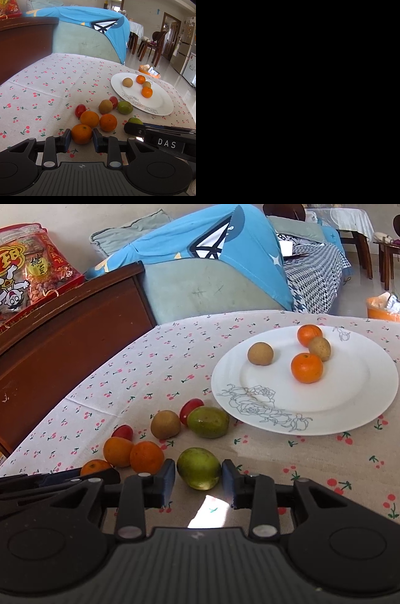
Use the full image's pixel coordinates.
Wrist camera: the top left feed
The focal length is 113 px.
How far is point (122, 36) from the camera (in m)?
0.36
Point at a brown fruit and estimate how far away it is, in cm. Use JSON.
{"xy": [105, 106], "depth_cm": 20.6}
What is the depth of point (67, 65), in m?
0.37
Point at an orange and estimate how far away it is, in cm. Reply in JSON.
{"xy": [82, 133], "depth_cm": 13.8}
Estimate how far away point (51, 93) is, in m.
0.24
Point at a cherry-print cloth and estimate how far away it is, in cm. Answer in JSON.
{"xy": [37, 84], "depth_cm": 25.5}
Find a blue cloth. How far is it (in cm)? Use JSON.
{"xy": [82, 19], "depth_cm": 35.2}
